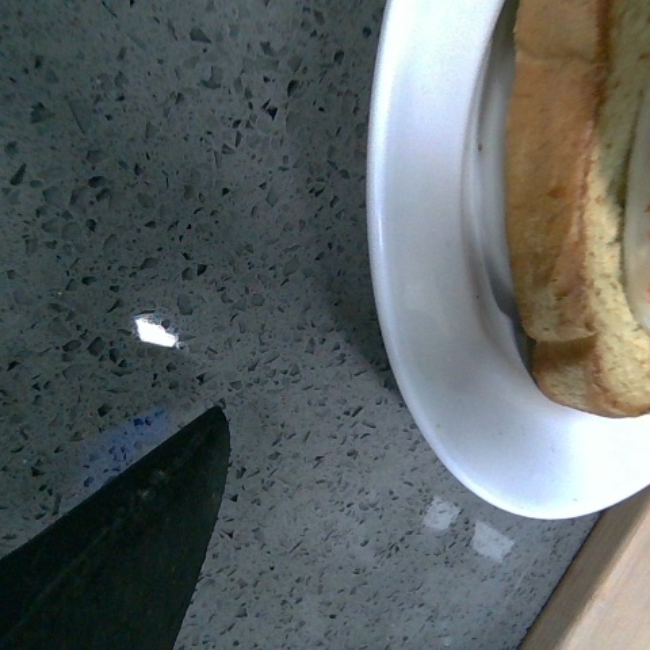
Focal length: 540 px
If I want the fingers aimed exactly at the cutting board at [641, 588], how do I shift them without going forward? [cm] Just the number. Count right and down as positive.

9.7, 15.1

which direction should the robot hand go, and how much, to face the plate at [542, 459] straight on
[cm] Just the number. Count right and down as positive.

2.6, 3.2

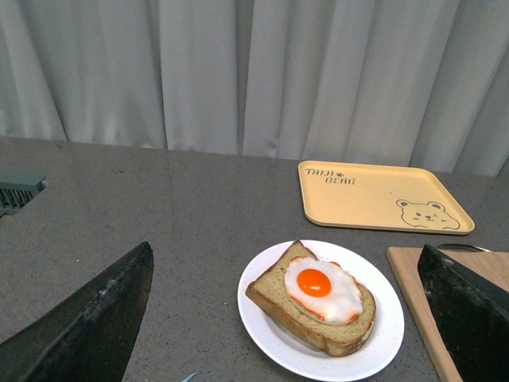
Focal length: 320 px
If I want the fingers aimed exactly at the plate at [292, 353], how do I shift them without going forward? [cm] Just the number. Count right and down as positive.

3.0, 24.2

